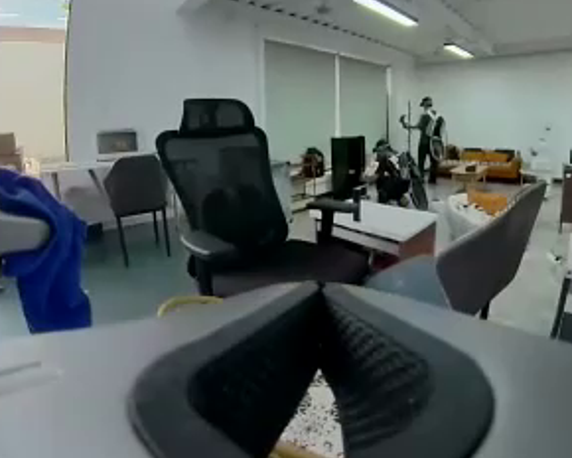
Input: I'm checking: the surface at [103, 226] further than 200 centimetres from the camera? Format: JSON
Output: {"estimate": true}
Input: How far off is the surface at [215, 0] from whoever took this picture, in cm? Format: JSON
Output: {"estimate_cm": 286.3}
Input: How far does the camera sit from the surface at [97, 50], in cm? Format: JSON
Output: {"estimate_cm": 244.7}
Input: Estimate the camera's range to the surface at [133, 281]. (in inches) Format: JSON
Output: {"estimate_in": 79.7}
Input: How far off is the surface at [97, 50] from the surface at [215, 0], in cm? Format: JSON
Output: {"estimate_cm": 150.8}
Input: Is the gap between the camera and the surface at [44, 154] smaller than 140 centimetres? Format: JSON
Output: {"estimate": false}
